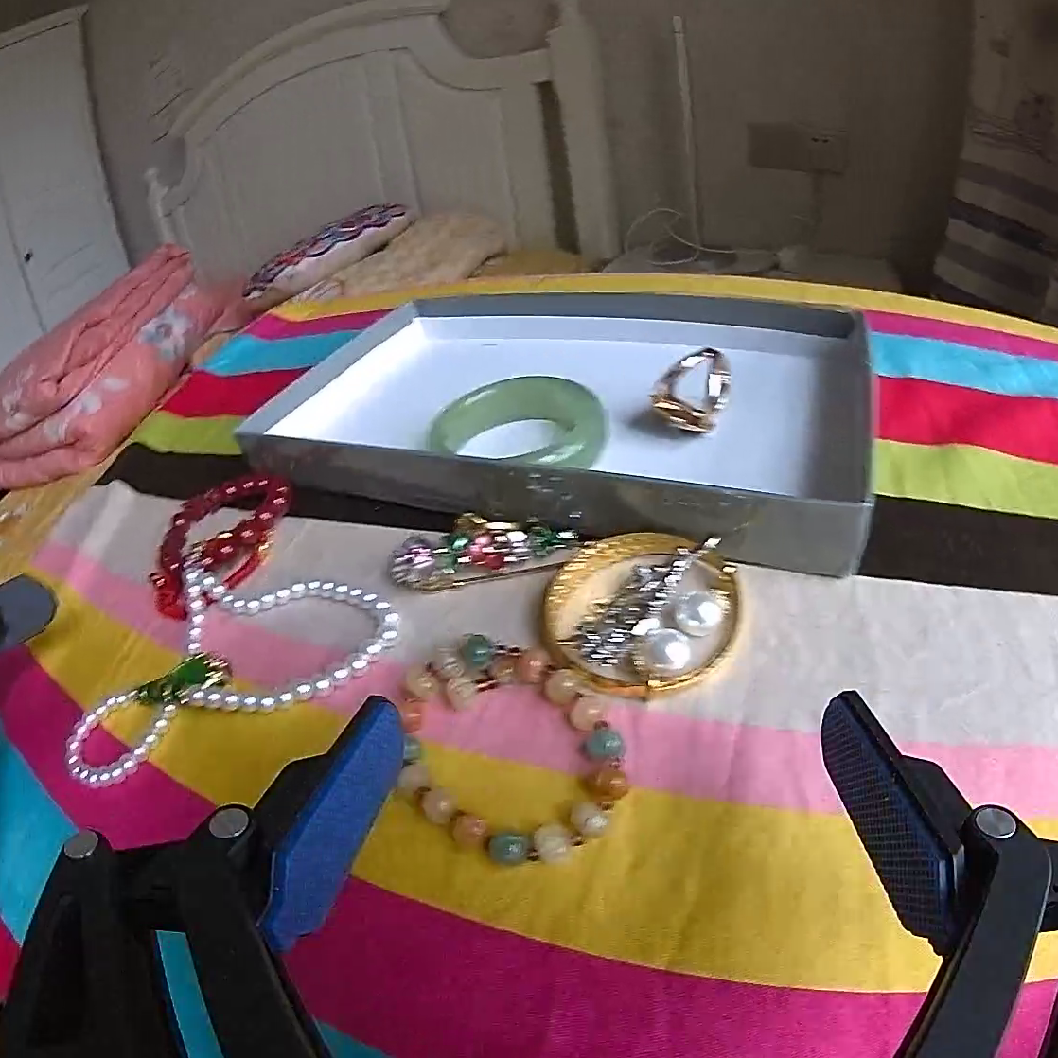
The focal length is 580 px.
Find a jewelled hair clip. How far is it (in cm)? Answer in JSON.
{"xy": [478, 555], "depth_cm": 19.8}
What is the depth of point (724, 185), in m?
0.915
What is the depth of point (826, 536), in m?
0.172
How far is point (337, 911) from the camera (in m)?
0.118
